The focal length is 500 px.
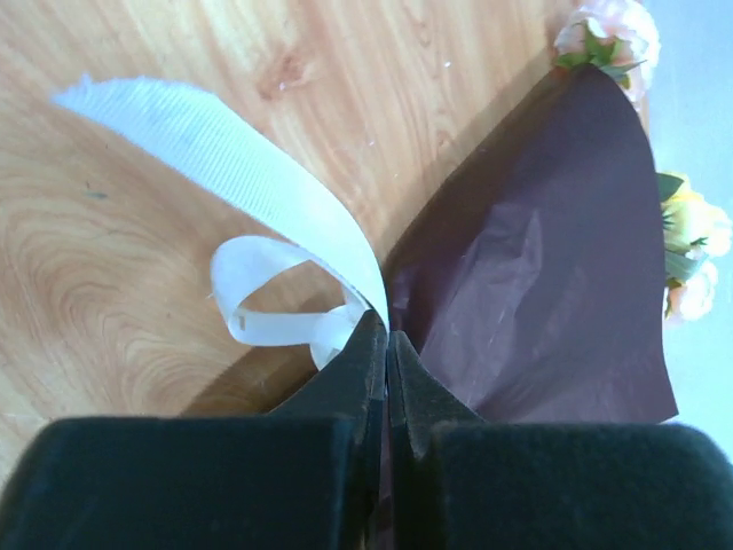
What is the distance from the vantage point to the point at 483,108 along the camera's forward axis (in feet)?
1.062

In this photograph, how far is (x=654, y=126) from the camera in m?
0.525

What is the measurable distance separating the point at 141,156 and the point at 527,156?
0.677ft

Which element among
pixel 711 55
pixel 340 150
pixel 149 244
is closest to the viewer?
pixel 149 244

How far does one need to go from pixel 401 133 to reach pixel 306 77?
68mm

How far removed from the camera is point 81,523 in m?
0.031

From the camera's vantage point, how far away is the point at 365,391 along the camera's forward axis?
0.307 ft

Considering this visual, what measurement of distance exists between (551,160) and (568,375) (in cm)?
14.0

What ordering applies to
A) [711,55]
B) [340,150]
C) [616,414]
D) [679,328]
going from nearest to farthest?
[340,150]
[616,414]
[711,55]
[679,328]

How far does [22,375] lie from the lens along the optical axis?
0.573 ft

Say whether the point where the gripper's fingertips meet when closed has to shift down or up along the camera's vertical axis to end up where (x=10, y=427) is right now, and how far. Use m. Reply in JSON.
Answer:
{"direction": "down", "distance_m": 0.033}

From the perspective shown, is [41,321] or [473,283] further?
[473,283]

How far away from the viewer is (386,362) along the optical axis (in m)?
0.115

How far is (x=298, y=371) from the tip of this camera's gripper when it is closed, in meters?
0.118

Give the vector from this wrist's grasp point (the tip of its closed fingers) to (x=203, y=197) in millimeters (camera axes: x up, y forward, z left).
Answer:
(52, 58, 74)

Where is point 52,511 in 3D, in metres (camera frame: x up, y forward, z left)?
(-0.015, 0.032, 0.020)

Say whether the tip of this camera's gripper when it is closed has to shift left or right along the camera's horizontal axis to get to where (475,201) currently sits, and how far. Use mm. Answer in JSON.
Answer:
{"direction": "right", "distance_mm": 54}

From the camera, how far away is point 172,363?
0.210 metres

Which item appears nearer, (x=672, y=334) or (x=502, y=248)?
(x=502, y=248)

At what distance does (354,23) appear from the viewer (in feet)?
0.798

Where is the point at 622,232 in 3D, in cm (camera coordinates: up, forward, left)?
(2.7, 30.5, -16.3)

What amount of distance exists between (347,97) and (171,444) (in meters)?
0.236

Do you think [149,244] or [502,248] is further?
[502,248]

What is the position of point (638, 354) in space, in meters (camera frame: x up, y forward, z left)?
(-0.056, 0.335, -0.191)

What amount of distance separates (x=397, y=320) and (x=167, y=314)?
0.112m

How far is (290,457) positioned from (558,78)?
0.379 metres

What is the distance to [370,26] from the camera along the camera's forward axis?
0.250 metres
